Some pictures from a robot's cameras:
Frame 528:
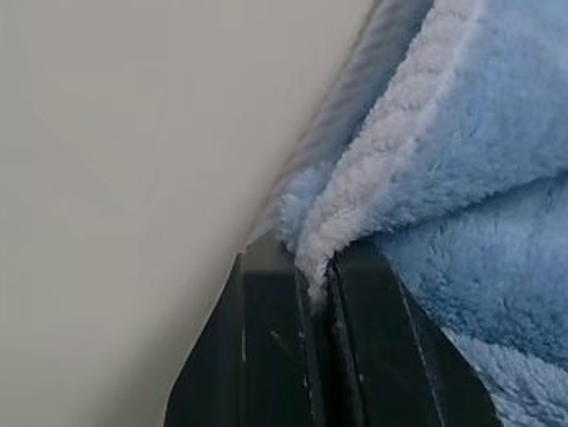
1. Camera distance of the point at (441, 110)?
around 0.083 meters
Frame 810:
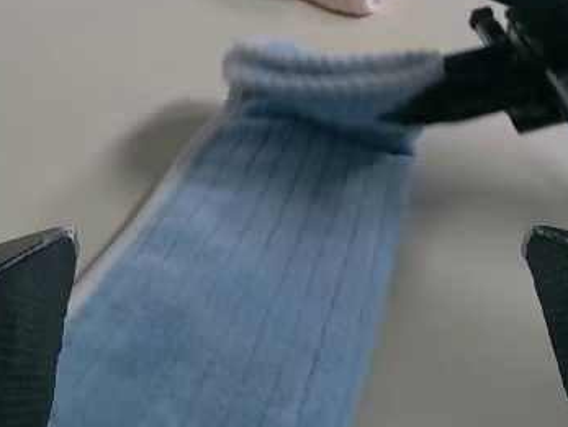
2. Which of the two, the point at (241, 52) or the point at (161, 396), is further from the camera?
the point at (241, 52)
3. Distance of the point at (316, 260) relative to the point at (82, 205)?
around 0.111 meters
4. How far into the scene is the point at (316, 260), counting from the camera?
around 0.290 meters
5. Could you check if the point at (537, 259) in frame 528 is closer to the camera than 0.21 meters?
yes
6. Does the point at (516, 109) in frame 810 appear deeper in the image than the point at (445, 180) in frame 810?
no
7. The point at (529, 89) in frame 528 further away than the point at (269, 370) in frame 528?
yes
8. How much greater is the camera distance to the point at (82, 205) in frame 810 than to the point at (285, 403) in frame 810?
around 0.071 meters
